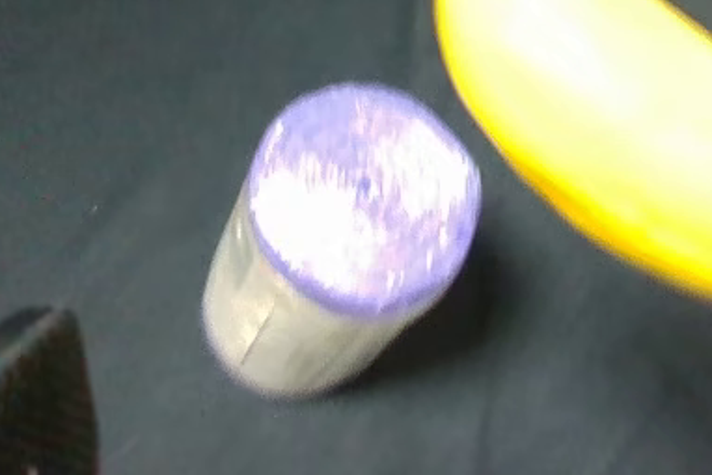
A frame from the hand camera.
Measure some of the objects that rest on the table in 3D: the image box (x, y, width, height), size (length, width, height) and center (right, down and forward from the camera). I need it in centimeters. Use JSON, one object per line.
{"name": "cylindrical container", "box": [201, 84, 280, 313], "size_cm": [6.3, 6.0, 11.7], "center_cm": [-0.8, 0.7, 35.6]}

